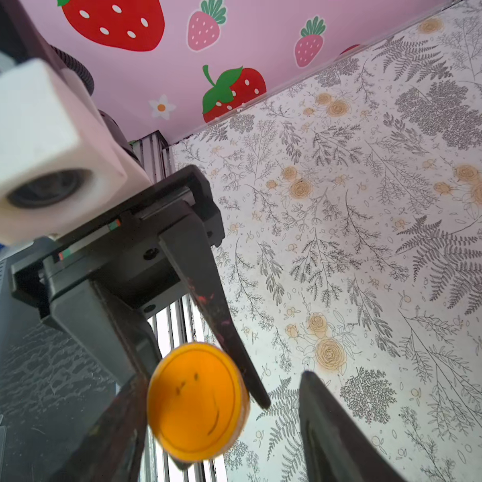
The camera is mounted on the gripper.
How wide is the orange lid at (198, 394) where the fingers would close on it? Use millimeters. 31mm
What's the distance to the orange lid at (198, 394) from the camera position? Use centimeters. 8.5cm
